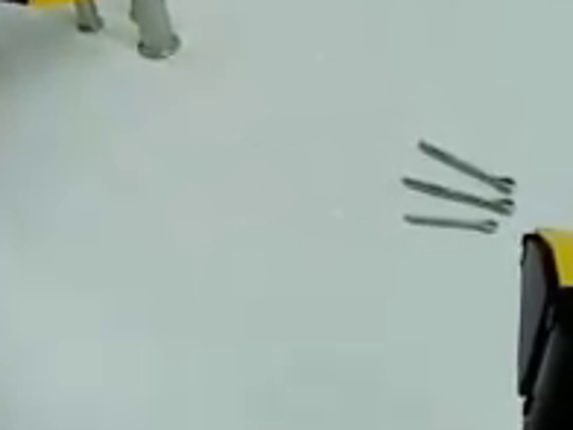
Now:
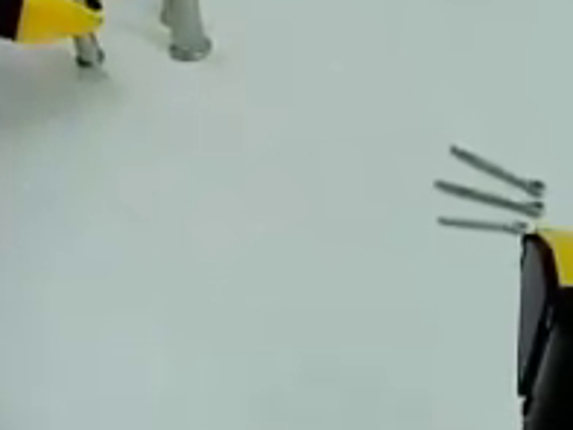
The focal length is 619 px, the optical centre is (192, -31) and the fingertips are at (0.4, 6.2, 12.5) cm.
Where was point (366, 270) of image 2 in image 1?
[336, 268]
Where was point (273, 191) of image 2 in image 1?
[243, 187]
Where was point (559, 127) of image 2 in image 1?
[533, 120]
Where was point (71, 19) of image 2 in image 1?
out of view
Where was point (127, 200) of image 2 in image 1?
[101, 194]
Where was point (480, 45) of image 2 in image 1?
[454, 37]
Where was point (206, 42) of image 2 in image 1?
[174, 39]
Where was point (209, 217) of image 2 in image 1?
[180, 213]
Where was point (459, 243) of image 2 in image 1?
[430, 241]
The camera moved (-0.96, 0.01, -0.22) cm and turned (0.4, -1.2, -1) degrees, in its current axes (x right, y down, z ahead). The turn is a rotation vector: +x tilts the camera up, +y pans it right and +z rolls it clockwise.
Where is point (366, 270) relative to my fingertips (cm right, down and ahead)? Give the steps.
Match in image 1: (336, 268)
Lens distortion: too large to triangulate
Estimated depth ~ 21.7 cm
Right of the camera ~ 6.9 cm
Down from the camera ~ 11.9 cm
Offset = (right, down, depth) - fingertips = (6.9, 11.9, 21.7) - (0.4, 6.2, 12.5) = (6.5, 5.7, 9.2) cm
If I closed now, would that point be between the fingertips? no
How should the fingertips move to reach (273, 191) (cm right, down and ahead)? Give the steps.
Match in image 1: (243, 187)
Lens distortion: too large to triangulate
Estimated depth ~ 26.7 cm
Right of the camera ~ 3.7 cm
Down from the camera ~ 10.1 cm
Offset = (right, down, depth) - fingertips = (3.7, 10.1, 26.7) - (0.4, 6.2, 12.5) = (3.3, 3.9, 14.2) cm
If I closed now, would that point be between the fingertips? no
